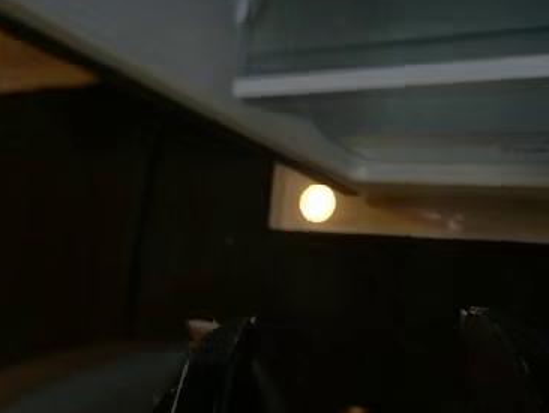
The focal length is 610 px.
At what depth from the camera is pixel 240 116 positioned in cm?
43.9

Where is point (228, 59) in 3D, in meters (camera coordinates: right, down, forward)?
(-0.031, -0.101, 0.423)

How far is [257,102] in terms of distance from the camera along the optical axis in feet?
1.44

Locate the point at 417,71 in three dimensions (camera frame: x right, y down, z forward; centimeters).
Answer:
(8.8, -8.3, 36.8)

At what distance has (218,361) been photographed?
0.09m

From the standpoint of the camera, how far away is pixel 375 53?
1.282 ft

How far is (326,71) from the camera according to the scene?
15.78 inches

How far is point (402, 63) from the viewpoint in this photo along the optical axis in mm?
379

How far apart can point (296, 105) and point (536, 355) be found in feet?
1.22

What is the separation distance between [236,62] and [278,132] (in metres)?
0.07

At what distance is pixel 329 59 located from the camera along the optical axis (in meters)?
0.41

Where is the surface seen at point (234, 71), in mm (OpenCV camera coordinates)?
(-27, -94, 428)

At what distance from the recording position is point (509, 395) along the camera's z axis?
8.6cm

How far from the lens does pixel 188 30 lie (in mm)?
390
